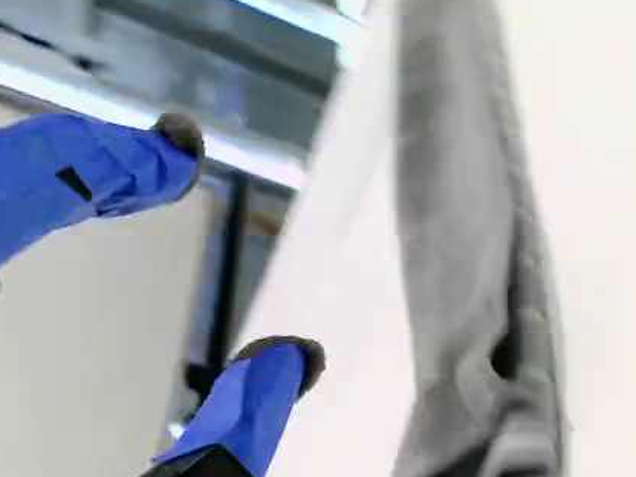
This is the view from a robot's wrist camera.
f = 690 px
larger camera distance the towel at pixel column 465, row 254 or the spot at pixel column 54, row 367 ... The spot at pixel column 54, row 367
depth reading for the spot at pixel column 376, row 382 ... 39.5 centimetres
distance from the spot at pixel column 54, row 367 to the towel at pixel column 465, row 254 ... 59.3 centimetres
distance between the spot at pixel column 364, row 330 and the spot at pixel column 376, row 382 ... 5.2 centimetres
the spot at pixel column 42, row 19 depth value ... 194.3 centimetres
